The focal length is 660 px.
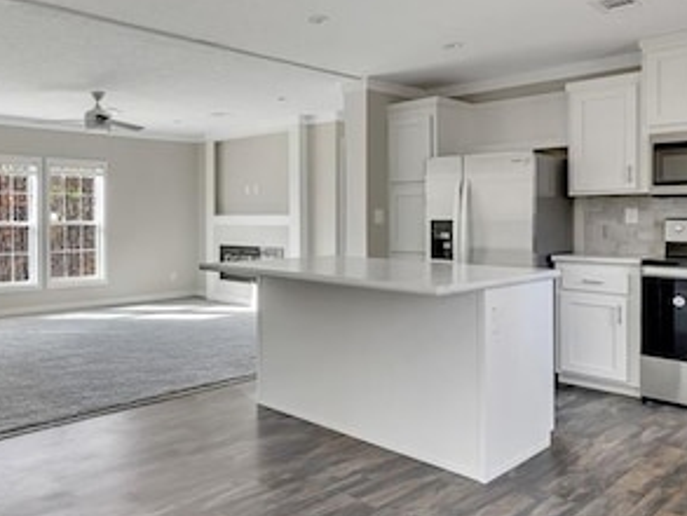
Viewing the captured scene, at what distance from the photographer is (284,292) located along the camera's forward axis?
4.10 m

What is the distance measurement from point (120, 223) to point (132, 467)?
6.18 metres

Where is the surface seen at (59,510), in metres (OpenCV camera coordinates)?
(-1.20, 1.06, 2.60)

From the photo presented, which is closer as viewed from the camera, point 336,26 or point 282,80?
point 336,26

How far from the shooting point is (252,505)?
110 inches

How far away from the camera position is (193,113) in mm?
7441

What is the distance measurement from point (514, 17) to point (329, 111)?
377cm

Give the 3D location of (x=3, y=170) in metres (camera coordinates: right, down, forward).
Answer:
(-4.23, -1.09, 7.50)

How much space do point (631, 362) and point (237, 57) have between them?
3473 millimetres

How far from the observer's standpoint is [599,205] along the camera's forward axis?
17.8ft

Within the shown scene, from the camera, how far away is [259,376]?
167 inches

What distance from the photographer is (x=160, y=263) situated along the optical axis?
9.25m

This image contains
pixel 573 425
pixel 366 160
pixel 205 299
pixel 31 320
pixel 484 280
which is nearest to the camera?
pixel 484 280

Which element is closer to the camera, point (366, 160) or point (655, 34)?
point (655, 34)

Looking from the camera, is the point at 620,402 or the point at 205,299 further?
the point at 205,299

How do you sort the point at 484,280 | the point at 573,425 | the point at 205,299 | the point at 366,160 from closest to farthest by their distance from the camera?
the point at 484,280
the point at 573,425
the point at 366,160
the point at 205,299

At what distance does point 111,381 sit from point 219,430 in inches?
53.4

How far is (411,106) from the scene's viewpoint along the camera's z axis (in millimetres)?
5782

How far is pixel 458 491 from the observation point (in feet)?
10.1

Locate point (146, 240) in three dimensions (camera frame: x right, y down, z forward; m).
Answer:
(-2.86, -0.25, 9.04)

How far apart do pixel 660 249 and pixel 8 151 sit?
683 cm

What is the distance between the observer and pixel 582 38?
4699 millimetres

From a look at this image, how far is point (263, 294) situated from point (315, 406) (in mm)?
808
